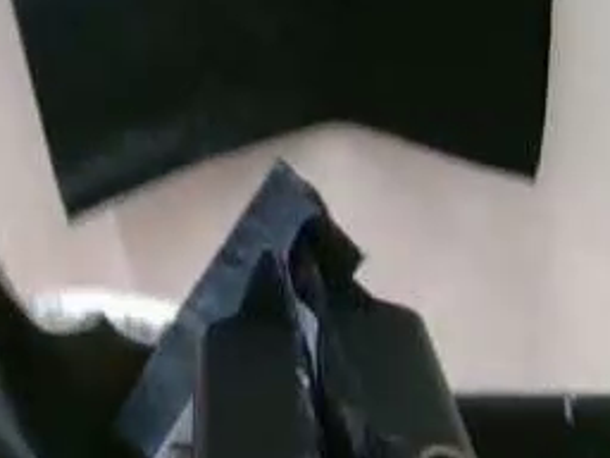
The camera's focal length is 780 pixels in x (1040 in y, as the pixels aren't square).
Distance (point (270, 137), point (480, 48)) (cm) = 13.5
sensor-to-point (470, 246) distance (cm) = 52.7
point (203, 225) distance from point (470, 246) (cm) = 18.1
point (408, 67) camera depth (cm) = 44.1
